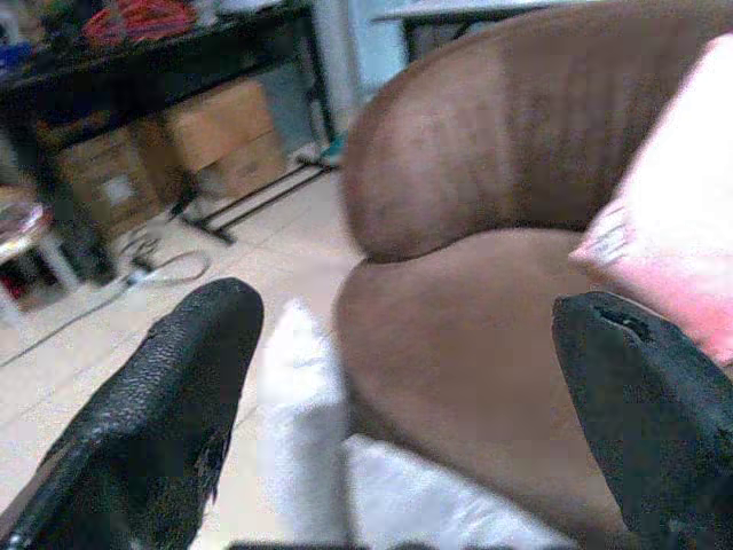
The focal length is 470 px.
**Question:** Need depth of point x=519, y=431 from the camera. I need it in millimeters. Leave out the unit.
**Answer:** 538

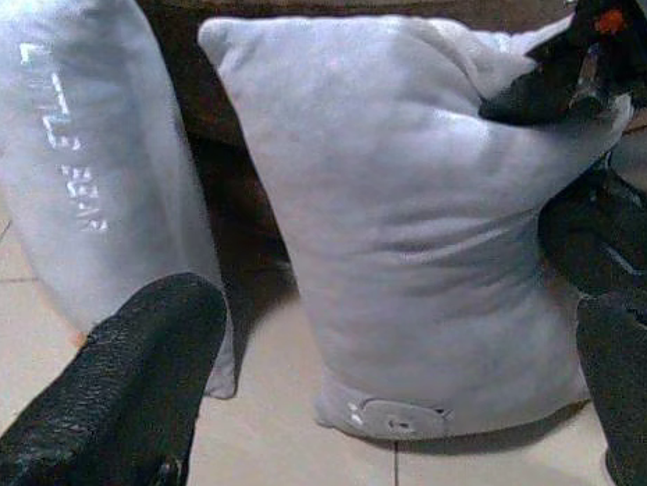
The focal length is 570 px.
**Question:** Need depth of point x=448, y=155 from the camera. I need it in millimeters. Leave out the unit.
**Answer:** 320

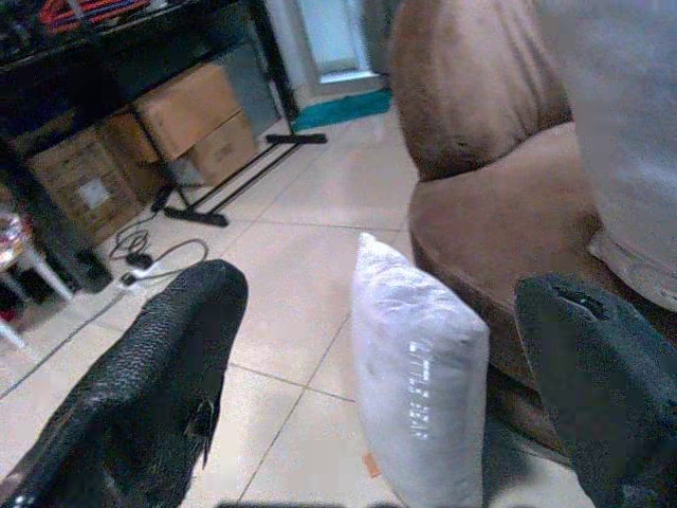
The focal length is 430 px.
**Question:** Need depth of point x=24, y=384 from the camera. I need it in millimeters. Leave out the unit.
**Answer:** 1150

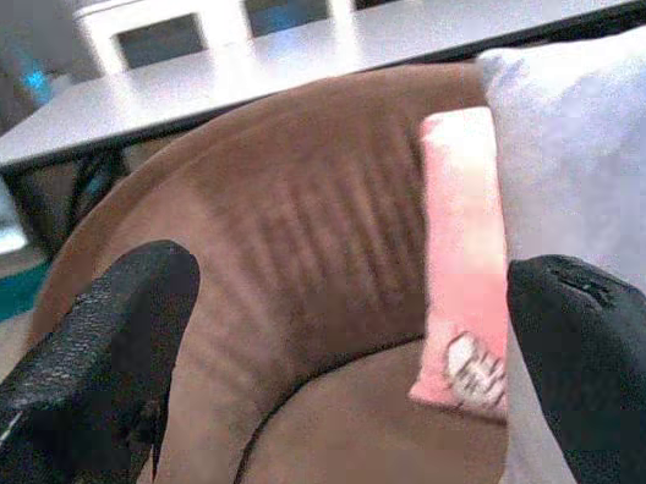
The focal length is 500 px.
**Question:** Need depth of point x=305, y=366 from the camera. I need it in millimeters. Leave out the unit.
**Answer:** 645

